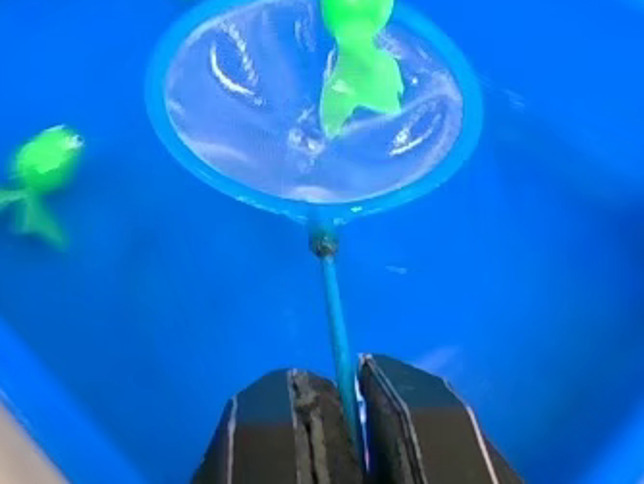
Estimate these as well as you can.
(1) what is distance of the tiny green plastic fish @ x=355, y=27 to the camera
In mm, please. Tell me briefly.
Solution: Around 175 millimeters.
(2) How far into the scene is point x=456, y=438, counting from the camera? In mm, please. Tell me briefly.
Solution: It's 70 millimeters away.
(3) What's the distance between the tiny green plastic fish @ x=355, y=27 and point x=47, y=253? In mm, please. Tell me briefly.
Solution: About 110 millimeters apart.
